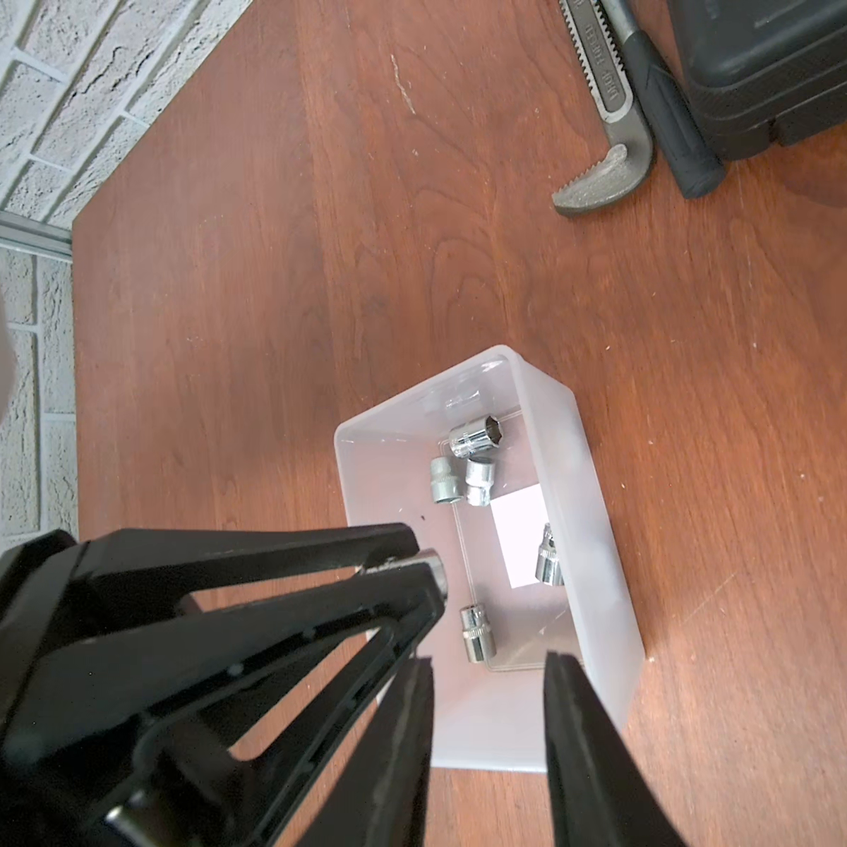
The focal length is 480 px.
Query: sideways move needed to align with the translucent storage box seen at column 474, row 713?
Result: 0.3 inches to the left
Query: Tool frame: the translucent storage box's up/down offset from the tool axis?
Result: 5.0 inches down
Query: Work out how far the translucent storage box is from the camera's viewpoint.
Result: 8.7 inches
